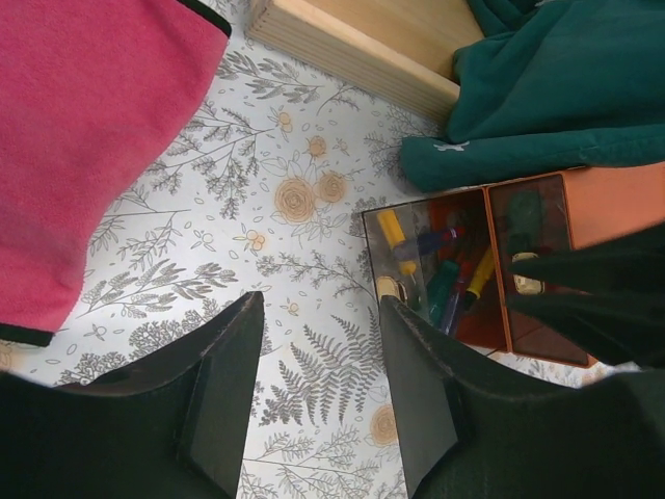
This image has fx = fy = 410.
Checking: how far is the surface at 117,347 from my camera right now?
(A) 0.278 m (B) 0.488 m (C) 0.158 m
A
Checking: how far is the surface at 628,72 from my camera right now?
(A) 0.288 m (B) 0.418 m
A
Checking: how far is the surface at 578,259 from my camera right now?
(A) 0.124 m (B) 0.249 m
B
